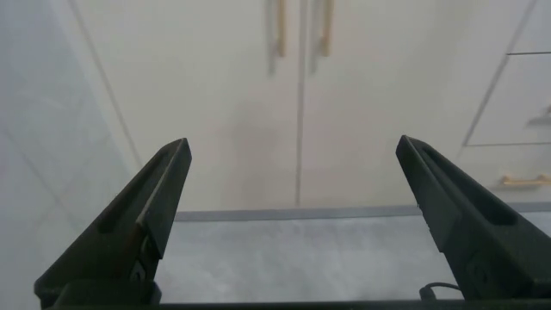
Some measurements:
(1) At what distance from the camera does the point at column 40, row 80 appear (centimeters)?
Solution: 45.1
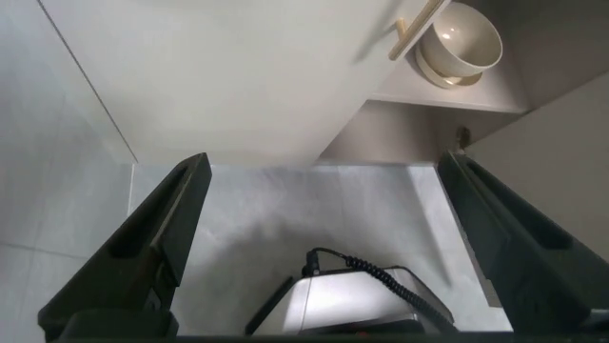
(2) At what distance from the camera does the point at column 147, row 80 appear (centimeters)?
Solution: 38.1
